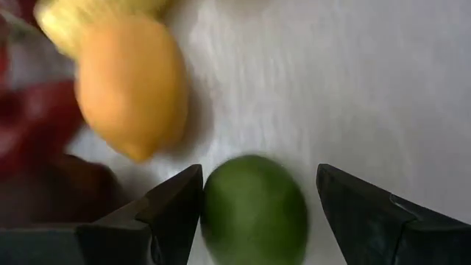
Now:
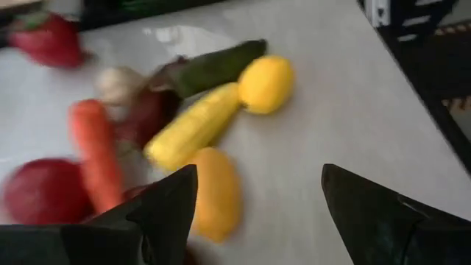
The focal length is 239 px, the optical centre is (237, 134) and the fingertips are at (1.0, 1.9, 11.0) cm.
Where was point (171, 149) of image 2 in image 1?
[68, 16]
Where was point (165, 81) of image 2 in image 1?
out of view
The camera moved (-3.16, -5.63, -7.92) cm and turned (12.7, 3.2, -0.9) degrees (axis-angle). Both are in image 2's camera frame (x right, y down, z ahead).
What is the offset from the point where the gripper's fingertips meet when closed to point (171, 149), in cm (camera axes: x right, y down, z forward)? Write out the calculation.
Same point in image 1: (68, 16)
Lens distortion: small
Without the rotation = (68, 16) rotated by (-12.7, -3.2, 0.9) degrees = (64, 70)
Parallax in x = 64 - 171 = -107 px
Pixels from centre = 64 - 237 = -173 px
Depth = (focal length * move right - pixels from centre * move ahead) / parallax = (239 * (-3.16) - (-173) * (-7.92)) / (-107) = (-755.24 - 1370.16) / (-107) = -2125.4 / (-107) = 19.9 cm
Right of the camera = (x - centre x) * depth / focal length = (171 - 237) * 19.9 / 239 = -5.5 cm
Down from the camera = (y - centre y) * depth / focal length = (149 - 134) * 19.9 / 239 = 1.2 cm
Offset = (right, down, depth) - fingertips = (-5.5, 1.2, 19.9) - (1.0, 1.9, 11.0) = (-6.5, -0.7, 8.9) cm
Is that point where the fingertips would close? no
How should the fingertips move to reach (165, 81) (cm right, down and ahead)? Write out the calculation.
Same point in image 1: out of view, so can't triangulate
Depth by eye: about 24.3 cm
Right of the camera = (x - centre x) * depth / focal length = (165 - 237) * 24.3 / 239 = -7.3 cm
Down from the camera = (y - centre y) * depth / focal length = (81 - 134) * 24.3 / 239 = -5.4 cm
Offset = (right, down, depth) - fingertips = (-7.3, -5.4, 24.3) - (1.0, 1.9, 11.0) = (-8.3, -7.3, 13.3) cm
Is that point where the fingertips would close? no
